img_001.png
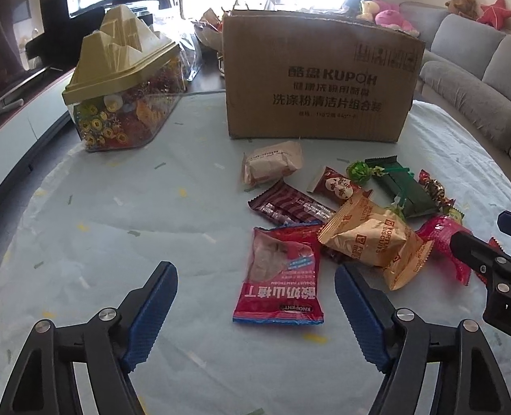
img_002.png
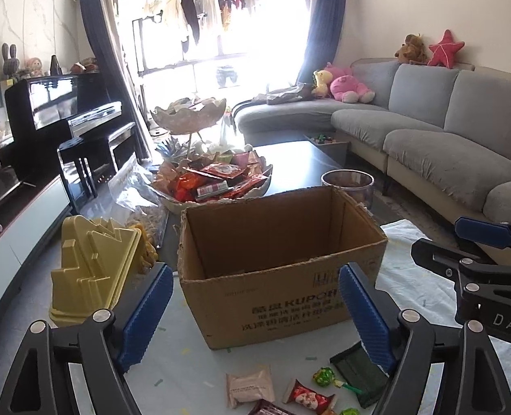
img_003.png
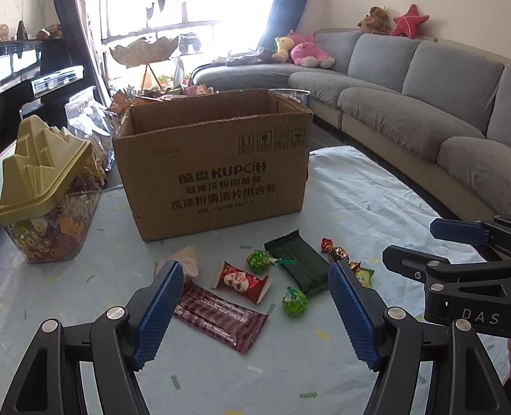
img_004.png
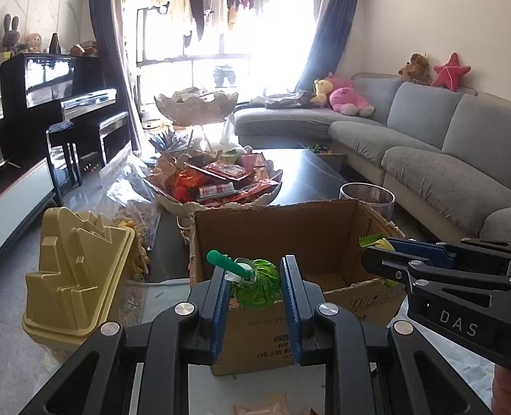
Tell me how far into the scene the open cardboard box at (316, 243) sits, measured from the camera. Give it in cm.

Around 35.1 cm

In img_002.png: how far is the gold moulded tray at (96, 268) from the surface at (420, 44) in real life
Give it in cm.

Around 246.7 cm

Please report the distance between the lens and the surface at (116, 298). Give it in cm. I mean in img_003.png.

Around 23.8 cm

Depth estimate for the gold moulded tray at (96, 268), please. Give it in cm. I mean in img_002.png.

Around 27.8 cm

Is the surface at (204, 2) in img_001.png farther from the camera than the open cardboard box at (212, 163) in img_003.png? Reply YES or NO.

YES

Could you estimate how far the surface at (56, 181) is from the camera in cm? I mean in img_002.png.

Around 119.0 cm

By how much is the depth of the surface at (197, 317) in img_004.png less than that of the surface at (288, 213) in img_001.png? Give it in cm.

12.7 cm

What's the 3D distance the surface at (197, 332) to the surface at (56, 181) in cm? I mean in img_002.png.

Around 148.5 cm

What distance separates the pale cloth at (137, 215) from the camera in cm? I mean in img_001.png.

Around 21.3 cm

